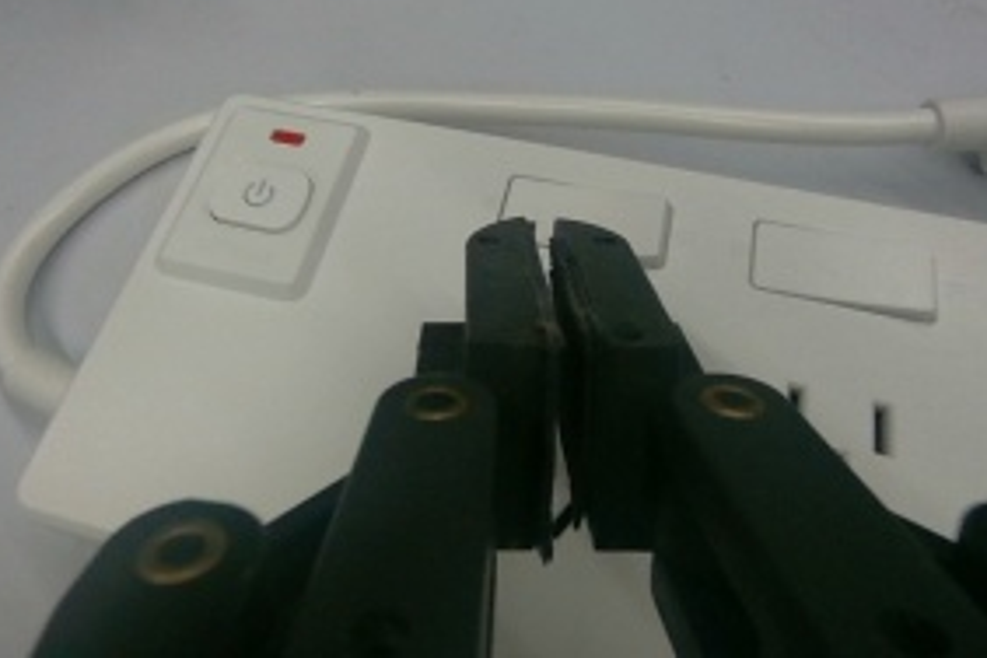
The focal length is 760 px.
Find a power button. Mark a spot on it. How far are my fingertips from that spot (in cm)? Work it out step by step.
Where the fingertips would meet: at (534, 281), depth ≈ 11.2 cm
Power button: at (260, 194), depth ≈ 13.8 cm
Ahead = object depth - fingertip depth = 13.8 - 11.2 = 2.6 cm
Right of the fingertips ≈ -4.8 cm
Down from the fingertips ≈ -1.4 cm
Straight-line distance = sqrt(ahead^2 + right^2 + down^2) = sqrt(2.6^2 + (-4.8)^2 + (-1.4)^2) = 5.6 cm
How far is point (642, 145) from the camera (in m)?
0.173
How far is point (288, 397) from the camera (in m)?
0.121
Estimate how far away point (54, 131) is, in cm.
18.4
